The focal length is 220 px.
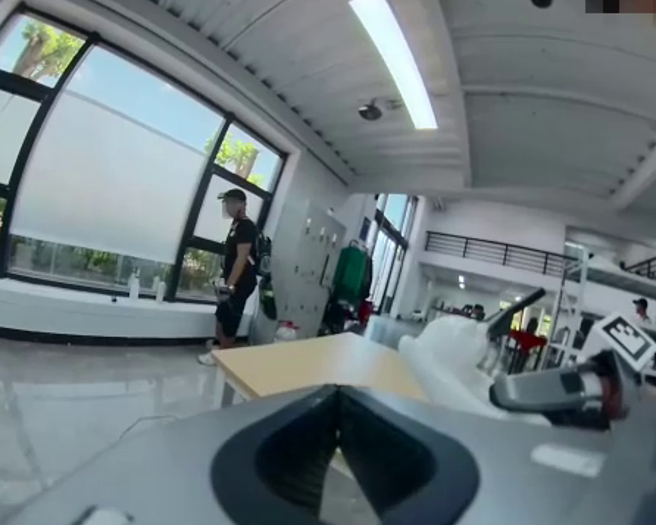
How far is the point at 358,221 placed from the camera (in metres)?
4.068

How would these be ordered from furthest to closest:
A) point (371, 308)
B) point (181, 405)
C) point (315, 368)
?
1. point (371, 308)
2. point (181, 405)
3. point (315, 368)

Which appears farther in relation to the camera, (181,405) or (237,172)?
(237,172)

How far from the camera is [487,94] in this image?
132.0 centimetres

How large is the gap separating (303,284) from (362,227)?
84.16 inches

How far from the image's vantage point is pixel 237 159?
2.400m

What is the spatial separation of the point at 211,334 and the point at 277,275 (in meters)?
0.971

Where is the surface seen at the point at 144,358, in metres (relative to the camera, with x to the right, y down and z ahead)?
(-1.542, 0.775, 1.457)

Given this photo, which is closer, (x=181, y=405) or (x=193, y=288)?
(x=181, y=405)

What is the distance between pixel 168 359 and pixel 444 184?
363.2 cm

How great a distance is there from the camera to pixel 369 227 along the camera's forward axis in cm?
442.7

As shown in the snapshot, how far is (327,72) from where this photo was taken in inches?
66.00

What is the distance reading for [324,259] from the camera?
2763 millimetres

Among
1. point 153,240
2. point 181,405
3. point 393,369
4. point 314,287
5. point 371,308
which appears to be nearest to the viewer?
point 393,369

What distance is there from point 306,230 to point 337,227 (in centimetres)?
59.3

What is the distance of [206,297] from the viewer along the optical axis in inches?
93.13

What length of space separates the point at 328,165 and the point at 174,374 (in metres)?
3.046

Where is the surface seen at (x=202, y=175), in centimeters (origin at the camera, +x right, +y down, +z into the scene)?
(-130.9, -91.7, 208.3)

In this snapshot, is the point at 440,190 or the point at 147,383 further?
the point at 440,190

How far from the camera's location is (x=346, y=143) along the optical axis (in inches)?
109.02

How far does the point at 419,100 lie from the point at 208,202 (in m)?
2.196

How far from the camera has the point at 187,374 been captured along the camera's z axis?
1.491 m

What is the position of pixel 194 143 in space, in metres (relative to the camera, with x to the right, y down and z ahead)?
(-1.371, -1.244, 1.970)
